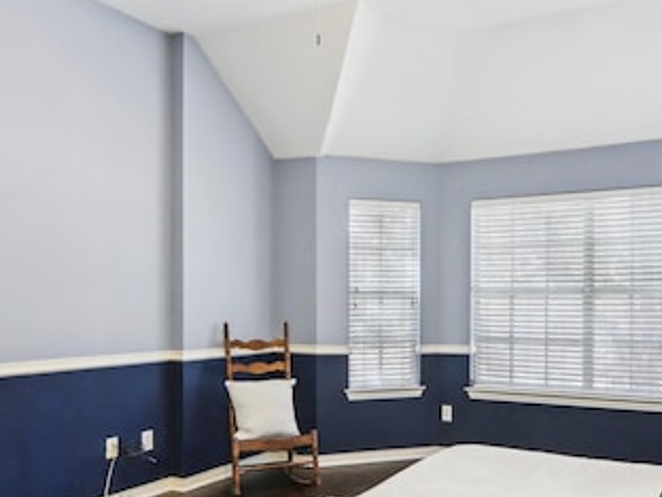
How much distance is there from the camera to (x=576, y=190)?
13.8ft

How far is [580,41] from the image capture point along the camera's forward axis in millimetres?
3714

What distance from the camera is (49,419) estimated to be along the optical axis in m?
3.53

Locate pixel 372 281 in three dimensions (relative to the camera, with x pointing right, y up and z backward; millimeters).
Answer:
(335, -256, -4633)

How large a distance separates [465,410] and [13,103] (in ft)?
11.4

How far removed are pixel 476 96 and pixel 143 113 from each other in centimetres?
220

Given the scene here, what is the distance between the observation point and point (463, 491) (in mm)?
2061

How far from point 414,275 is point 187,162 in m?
1.80

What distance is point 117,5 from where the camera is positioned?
3883mm

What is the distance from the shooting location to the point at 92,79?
383 cm

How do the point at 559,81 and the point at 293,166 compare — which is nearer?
the point at 559,81

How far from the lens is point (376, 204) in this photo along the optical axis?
467cm

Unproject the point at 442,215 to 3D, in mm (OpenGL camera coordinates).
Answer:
(896, 253, -4761)

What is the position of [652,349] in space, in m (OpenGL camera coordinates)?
(2.20, -0.69, -3.87)

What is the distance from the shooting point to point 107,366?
150 inches

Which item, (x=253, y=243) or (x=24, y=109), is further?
(x=253, y=243)

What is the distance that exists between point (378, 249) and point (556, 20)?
6.56 ft

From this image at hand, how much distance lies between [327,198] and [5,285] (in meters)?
2.09

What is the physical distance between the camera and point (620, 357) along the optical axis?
3994 mm

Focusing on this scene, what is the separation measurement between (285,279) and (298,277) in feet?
0.39
